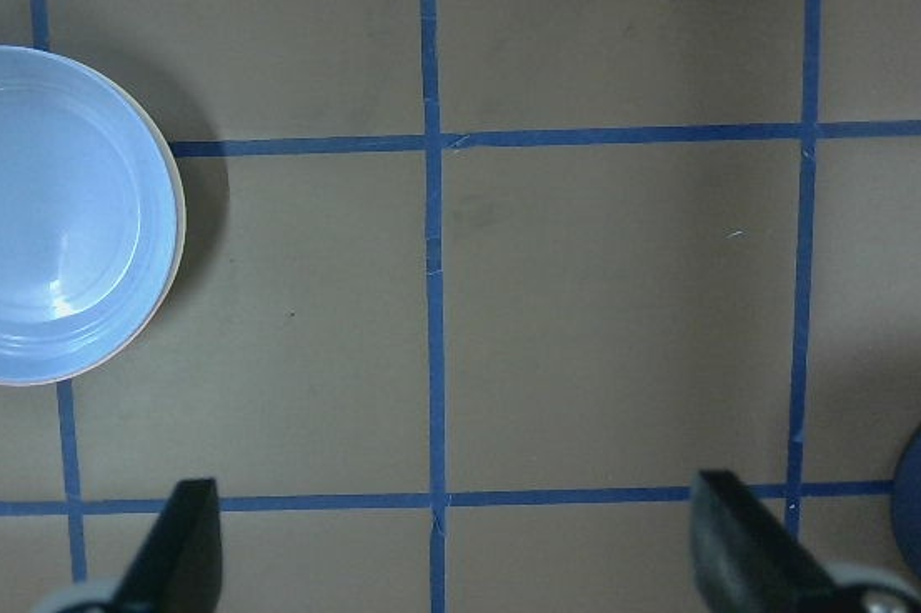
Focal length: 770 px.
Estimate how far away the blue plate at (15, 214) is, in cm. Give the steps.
Real size: about 20.8 cm
Edge pixels: (20, 47), (20, 385)
Size in pixels = 385 - 47 = 338 px
Depth = focal length * real size / size in pixels = 770 * 20.8 / 338 = 47.4 cm
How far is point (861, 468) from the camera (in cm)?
51.5
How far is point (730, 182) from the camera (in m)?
0.49
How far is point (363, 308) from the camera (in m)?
0.51
